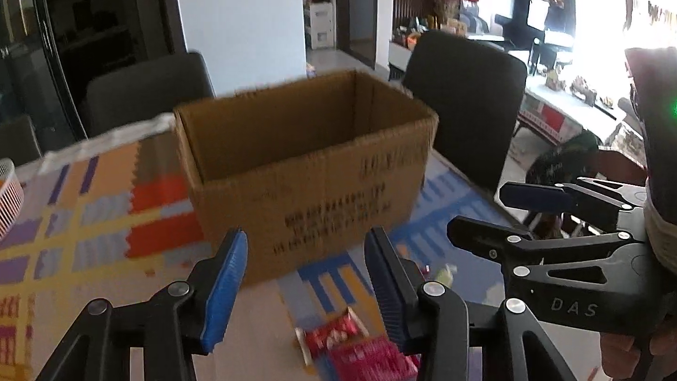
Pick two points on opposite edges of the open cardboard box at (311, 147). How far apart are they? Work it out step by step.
Real size ≈ 20.4 cm
Opposite edges: (294, 80), (338, 252)
Apparent size = √((338 - 294)² + (252 - 80)²) = 178 px
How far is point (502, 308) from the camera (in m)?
0.062
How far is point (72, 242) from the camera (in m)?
0.323
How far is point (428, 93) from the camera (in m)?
0.780
